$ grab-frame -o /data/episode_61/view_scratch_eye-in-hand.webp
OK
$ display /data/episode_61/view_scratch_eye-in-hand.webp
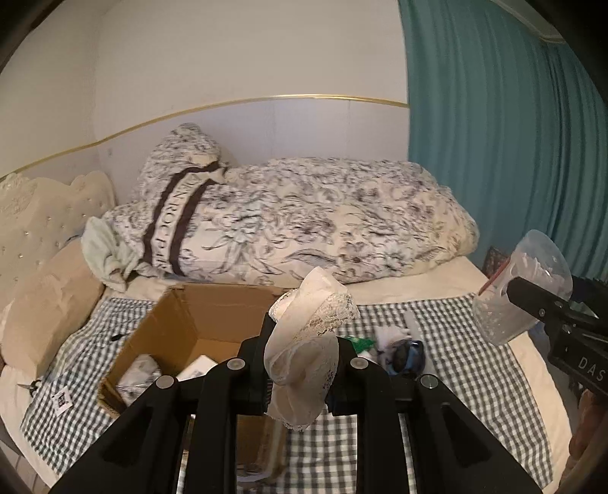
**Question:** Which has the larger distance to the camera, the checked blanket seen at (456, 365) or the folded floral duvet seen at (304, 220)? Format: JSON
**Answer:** {"estimate": "folded floral duvet"}

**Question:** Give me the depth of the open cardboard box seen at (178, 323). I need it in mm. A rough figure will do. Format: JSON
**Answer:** {"estimate_mm": 397}

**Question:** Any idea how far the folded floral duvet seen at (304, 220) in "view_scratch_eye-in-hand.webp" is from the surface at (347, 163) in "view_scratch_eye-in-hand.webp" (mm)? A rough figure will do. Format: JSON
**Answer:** {"estimate_mm": 370}

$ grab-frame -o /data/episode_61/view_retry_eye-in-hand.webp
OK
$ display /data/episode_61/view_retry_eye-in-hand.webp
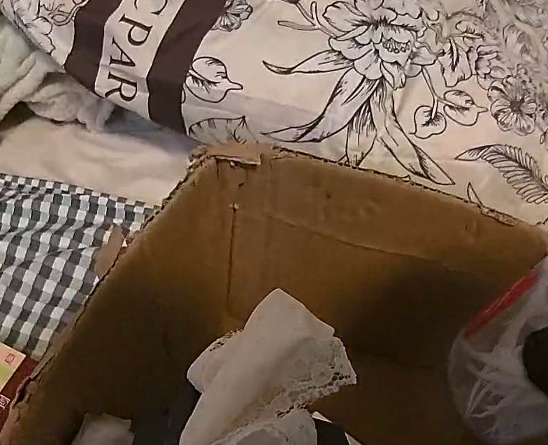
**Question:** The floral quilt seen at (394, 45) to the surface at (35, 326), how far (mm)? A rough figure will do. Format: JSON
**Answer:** {"estimate_mm": 405}

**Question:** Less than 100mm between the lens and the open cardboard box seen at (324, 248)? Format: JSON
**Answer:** {"estimate": false}

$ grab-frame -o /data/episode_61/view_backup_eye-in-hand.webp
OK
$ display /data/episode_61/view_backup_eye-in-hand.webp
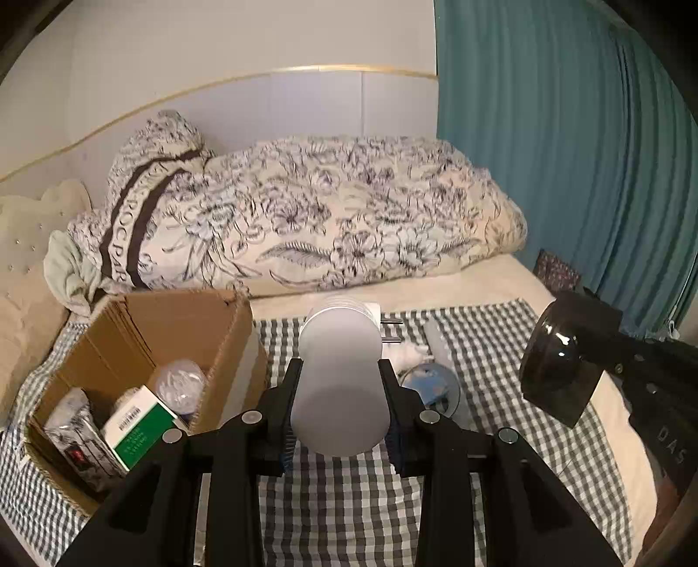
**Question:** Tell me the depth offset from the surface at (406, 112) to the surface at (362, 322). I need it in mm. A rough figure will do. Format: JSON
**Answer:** {"estimate_mm": -809}

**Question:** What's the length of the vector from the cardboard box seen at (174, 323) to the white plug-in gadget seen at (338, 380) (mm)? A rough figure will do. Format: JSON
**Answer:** {"estimate_mm": 320}

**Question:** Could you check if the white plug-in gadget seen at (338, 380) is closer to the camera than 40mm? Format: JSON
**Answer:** {"estimate": false}

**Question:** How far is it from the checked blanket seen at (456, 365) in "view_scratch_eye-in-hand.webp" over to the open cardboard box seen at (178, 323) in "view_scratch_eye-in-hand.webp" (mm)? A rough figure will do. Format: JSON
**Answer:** {"estimate_mm": 552}

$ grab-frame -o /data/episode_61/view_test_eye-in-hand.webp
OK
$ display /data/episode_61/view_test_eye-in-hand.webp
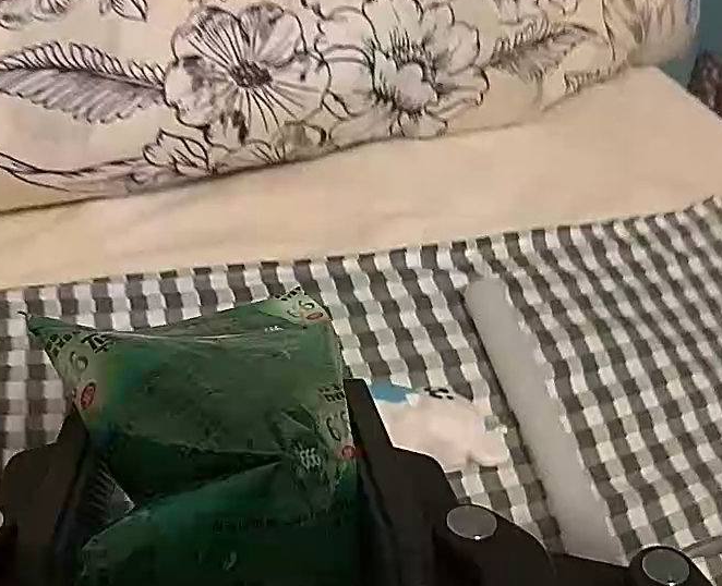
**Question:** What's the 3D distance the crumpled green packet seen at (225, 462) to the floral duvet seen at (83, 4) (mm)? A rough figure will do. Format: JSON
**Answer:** {"estimate_mm": 348}

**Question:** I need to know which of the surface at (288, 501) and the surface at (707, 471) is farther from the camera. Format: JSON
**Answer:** {"estimate": "surface at (707, 471)"}

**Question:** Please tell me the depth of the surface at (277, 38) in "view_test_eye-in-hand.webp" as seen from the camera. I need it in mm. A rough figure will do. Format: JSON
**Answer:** {"estimate_mm": 397}

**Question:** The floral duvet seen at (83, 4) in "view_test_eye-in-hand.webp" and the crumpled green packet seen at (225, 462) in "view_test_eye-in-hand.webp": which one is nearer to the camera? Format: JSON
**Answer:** {"estimate": "crumpled green packet"}

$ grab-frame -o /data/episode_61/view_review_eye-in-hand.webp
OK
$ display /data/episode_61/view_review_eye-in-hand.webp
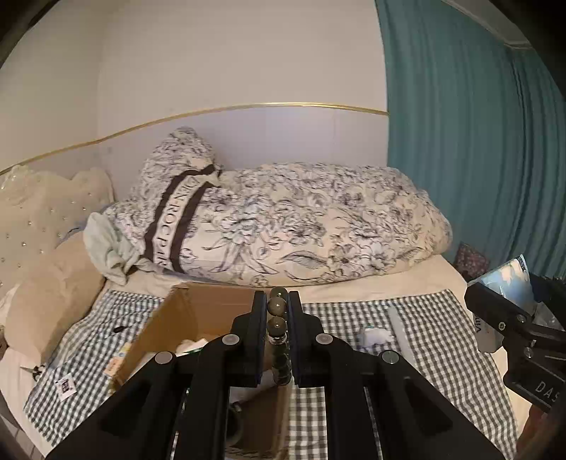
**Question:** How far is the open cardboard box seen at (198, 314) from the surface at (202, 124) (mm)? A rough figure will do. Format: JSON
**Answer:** {"estimate_mm": 1147}

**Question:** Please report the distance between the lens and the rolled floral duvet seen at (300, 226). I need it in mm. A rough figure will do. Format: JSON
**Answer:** {"estimate_mm": 605}

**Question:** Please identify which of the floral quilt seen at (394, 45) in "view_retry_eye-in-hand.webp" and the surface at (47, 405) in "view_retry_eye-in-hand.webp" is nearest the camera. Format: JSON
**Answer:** {"estimate": "surface at (47, 405) in \"view_retry_eye-in-hand.webp\""}

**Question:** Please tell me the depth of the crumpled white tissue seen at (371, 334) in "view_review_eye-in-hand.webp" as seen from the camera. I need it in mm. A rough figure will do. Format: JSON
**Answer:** {"estimate_mm": 393}

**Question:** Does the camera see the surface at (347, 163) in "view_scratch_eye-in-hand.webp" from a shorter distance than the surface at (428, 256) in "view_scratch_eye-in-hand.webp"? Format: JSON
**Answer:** {"estimate": false}

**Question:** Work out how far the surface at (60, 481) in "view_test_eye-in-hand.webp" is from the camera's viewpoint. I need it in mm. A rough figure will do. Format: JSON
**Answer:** {"estimate_mm": 84}

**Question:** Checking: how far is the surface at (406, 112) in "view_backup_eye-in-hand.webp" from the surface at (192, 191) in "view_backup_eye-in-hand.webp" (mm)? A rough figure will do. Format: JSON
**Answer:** {"estimate_mm": 953}

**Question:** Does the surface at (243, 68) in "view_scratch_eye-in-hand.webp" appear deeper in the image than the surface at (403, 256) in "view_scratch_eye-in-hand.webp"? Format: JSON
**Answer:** {"estimate": true}

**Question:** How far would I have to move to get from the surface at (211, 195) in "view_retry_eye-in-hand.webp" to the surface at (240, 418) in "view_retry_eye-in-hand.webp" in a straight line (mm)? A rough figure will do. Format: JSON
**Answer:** {"estimate_mm": 157}

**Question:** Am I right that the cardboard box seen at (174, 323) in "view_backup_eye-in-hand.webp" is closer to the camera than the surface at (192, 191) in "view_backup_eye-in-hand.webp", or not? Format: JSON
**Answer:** {"estimate": true}

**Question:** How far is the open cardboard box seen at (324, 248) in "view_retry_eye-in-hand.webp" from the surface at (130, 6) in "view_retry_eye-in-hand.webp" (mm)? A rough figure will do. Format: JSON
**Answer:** {"estimate_mm": 293}

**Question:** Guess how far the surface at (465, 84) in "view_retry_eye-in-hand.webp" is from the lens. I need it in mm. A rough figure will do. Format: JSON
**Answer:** {"estimate_mm": 393}

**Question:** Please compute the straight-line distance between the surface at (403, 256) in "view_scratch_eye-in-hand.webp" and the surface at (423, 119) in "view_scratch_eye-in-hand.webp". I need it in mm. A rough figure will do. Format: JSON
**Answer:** {"estimate_mm": 991}

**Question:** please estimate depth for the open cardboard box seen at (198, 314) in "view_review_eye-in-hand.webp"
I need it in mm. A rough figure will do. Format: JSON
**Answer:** {"estimate_mm": 431}

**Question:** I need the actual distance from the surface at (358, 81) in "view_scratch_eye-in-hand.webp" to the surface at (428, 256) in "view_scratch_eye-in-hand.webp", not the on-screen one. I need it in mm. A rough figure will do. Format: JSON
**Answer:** {"estimate_mm": 974}

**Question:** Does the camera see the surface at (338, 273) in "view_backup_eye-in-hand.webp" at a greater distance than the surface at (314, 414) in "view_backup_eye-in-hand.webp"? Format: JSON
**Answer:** {"estimate": true}

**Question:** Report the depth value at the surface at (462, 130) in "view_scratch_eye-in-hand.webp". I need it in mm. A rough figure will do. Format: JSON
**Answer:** {"estimate_mm": 985}

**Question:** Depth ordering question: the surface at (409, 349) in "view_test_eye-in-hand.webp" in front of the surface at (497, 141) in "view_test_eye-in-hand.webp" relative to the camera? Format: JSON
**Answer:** {"estimate": true}

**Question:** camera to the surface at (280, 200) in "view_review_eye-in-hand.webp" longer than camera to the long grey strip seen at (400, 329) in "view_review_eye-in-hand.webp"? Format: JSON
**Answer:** {"estimate": true}

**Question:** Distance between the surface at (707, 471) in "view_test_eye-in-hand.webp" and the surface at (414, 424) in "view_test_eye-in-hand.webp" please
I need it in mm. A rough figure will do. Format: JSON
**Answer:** {"estimate_mm": 173}

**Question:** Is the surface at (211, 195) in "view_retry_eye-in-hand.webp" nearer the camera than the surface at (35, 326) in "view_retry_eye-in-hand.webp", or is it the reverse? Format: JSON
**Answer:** {"estimate": "surface at (211, 195) in \"view_retry_eye-in-hand.webp\""}

